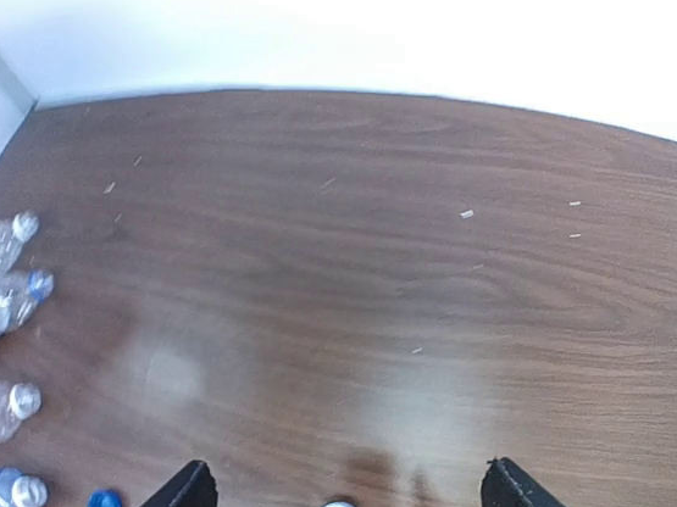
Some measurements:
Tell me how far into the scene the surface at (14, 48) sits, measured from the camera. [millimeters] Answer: 520 mm
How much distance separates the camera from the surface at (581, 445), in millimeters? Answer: 259 mm
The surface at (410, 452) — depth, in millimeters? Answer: 280 mm
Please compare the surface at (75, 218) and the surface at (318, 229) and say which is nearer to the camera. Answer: the surface at (318, 229)
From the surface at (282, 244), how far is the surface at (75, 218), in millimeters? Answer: 289 mm
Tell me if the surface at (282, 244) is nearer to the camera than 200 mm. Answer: no
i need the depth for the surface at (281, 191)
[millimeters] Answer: 411 mm
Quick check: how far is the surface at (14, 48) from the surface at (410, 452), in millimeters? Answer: 856 mm
